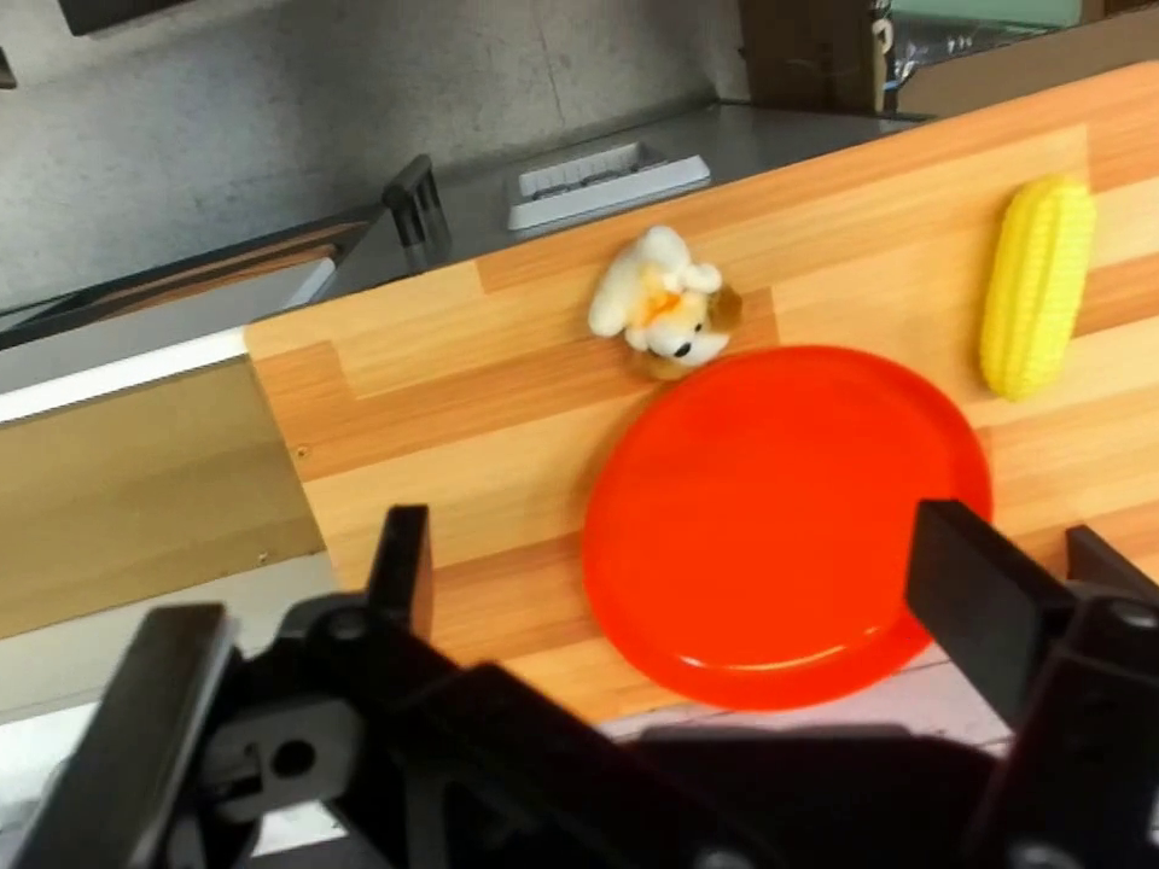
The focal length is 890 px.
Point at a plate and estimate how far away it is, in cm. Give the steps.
Location: (778, 532)
Edge pixels: (692, 698), (867, 353)
Apparent span = sqrt((867 - 692)^2 + (698 - 353)^2) = 387 px
Physical span ≈ 18.5 cm
Depth = focal length * physical span / apparent span = 890 * 18.5 / 387 = 42.5 cm
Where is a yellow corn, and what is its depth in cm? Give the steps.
Location: (1038, 291)
Edge pixels: (1010, 400), (1060, 174)
Apparent span = sqrt((1060 - 1010)^2 + (400 - 174)^2) = 231 px
Physical span ≈ 9.0 cm
Depth = focal length * physical span / apparent span = 890 * 9.0 / 231 = 34.7 cm
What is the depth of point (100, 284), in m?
0.899
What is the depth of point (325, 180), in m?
0.908
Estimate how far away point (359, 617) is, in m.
0.119
